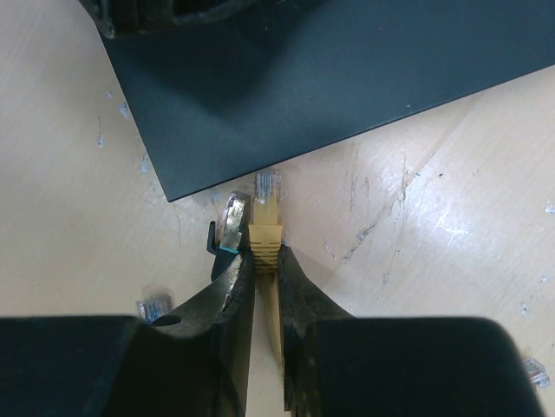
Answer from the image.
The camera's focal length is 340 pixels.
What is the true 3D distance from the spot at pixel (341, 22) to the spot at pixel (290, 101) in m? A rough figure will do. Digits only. 0.03
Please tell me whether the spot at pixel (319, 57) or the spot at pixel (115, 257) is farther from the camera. spot at pixel (115, 257)
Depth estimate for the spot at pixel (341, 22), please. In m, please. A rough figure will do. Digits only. 0.11
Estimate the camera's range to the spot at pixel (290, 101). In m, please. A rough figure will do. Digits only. 0.11
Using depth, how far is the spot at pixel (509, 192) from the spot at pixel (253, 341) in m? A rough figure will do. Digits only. 0.13
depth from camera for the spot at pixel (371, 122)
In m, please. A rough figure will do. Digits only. 0.12
